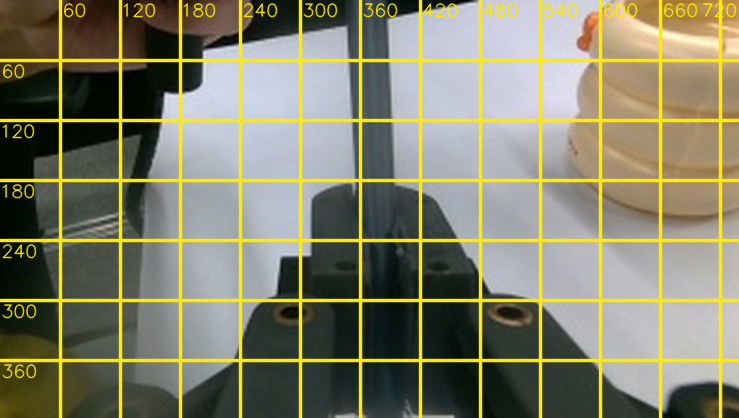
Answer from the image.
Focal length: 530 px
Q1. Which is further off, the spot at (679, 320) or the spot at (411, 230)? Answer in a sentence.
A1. Of the spot at (679, 320) and the spot at (411, 230), the one sitting further away is the spot at (679, 320).

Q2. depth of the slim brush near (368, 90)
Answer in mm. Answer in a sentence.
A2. Seen from the camera, the slim brush near (368, 90) lies at a depth of 91 mm.

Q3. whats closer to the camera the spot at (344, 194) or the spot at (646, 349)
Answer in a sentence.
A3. Between the spot at (344, 194) and the spot at (646, 349), the lens is nearest to the spot at (344, 194).

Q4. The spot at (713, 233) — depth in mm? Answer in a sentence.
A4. The camera sees the spot at (713, 233) at a depth of 287 mm.

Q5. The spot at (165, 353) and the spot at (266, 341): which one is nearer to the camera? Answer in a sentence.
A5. The spot at (165, 353) and the spot at (266, 341) differ in depth, and the closer of them is the spot at (266, 341).

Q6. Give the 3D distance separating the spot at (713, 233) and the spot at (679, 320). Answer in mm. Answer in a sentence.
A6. The actual distance between the spot at (713, 233) and the spot at (679, 320) is close to 68 mm.

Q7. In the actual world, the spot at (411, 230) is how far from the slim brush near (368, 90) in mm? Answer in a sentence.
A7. A string stretched from the spot at (411, 230) to the slim brush near (368, 90) would measure 25 mm.

